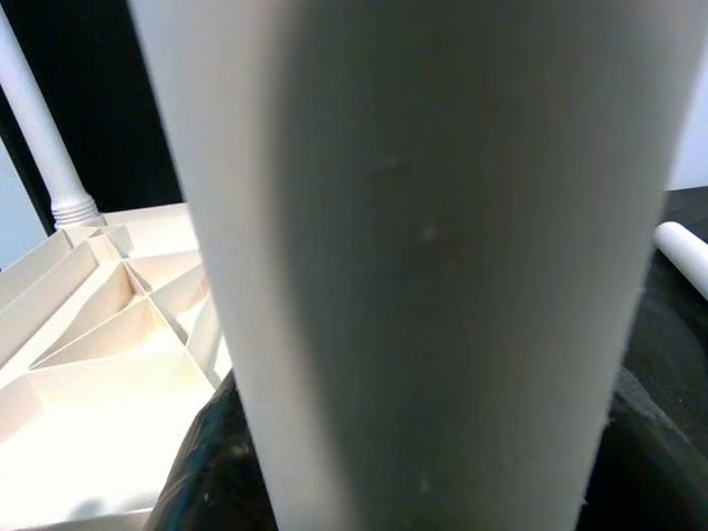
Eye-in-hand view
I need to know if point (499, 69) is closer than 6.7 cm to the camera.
Yes.
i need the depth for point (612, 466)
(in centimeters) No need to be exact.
6 cm from the camera.
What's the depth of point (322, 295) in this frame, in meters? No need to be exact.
Maybe 0.05 m.
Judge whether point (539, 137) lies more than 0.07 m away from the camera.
No.
